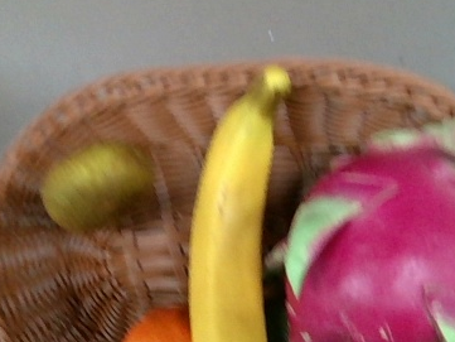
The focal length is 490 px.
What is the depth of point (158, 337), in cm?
28.6
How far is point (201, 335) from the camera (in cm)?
26.2
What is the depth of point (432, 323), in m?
0.200
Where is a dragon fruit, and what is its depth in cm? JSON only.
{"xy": [398, 264], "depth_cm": 20.1}
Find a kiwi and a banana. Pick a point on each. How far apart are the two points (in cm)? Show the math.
Kiwi: pixel (95, 184), depth: about 29.0 cm
Banana: pixel (230, 269), depth: about 26.6 cm
Offset across the image: about 9.2 cm
Depth offset = 29.0 - 26.6 = 2.4 cm
Total distance = sqrt(offset across the image^2 + depth offset^2) = sqrt(9.2^2 + 2.4^2) = 9.5 cm
